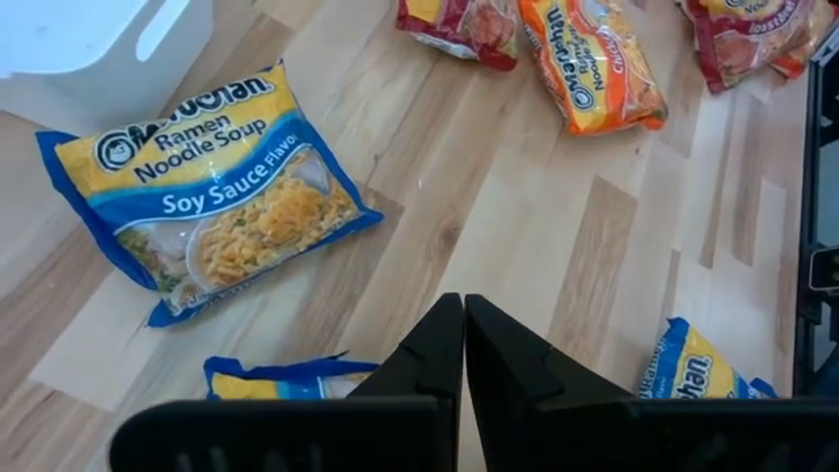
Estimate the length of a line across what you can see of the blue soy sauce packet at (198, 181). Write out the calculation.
True span ≈ 12.6 cm
Edge pixels: (94, 234), (311, 125)
Span in pixels = √((311 − 94)² + (234 − 125)²) = 243 px
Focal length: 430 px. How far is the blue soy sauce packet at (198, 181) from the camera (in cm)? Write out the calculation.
Depth = focal length × true span / span in pixels = 430 × 12.6 / 243 = 22.3 cm
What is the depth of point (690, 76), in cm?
44.5
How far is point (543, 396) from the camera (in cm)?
5.8
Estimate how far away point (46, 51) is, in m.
0.258
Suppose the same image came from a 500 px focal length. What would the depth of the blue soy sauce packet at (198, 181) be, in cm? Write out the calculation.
Depth = focal length × true span / span in pixels = 500 × 12.6 / 243 = 25.9 cm
